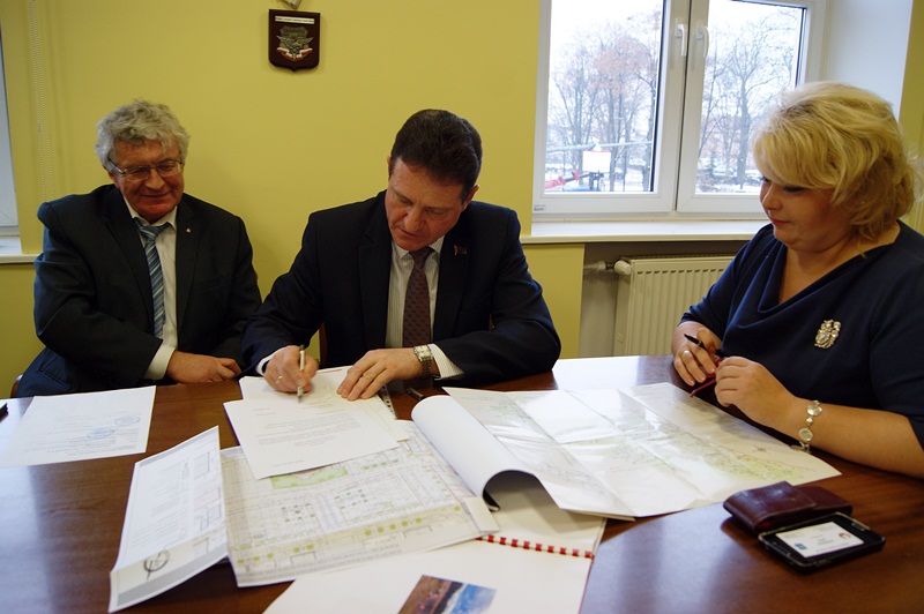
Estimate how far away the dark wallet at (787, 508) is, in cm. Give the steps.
Opposite edges: (734, 519), (840, 496)
Real size across the line of sight ≈ 13.5 cm
Apparent size = √((840 − 734)² + (519 − 496)²) = 108 px
Focal length ≈ 690 px
Distance = focal length × real size / apparent size = 690 × 13.5 / 108 = 86.2 cm
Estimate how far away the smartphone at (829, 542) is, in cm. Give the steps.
Opposite edges: (758, 537), (884, 540)
Real size across the line of sight ≈ 14.6 cm
Apparent size = √((884 − 758)² + (540 − 537)²) = 126 px
Distance = focal length × real size / apparent size = 690 × 14.6 / 126 = 80.0 cm
